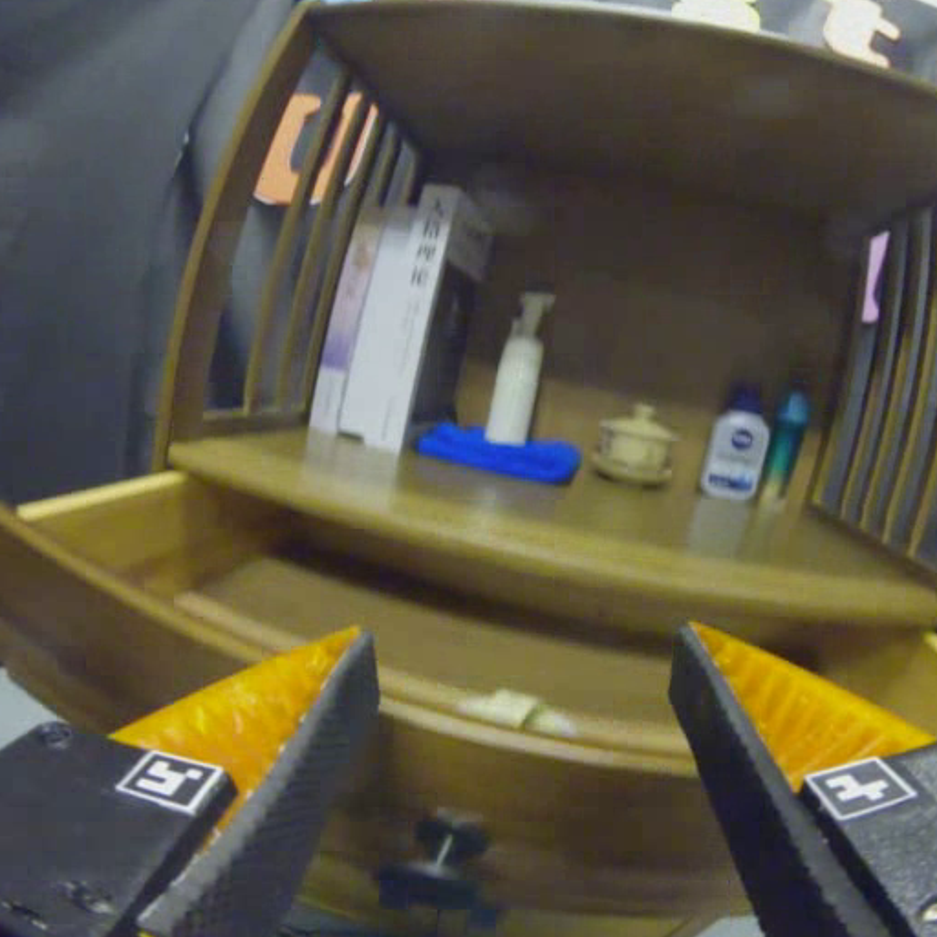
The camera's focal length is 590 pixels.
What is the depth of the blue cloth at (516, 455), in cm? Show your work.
True size: about 14.3 cm
Edge pixels: (420, 439), (577, 466)
Size in the image = sqrt((577 - 420)^2 + (466 - 439)^2) = 159 px
Depth = focal length * true size / size in the image = 590 * 14.3 / 159 = 53.1 cm
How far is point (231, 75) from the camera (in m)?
0.964
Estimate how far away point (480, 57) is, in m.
0.405
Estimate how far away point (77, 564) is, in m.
0.174
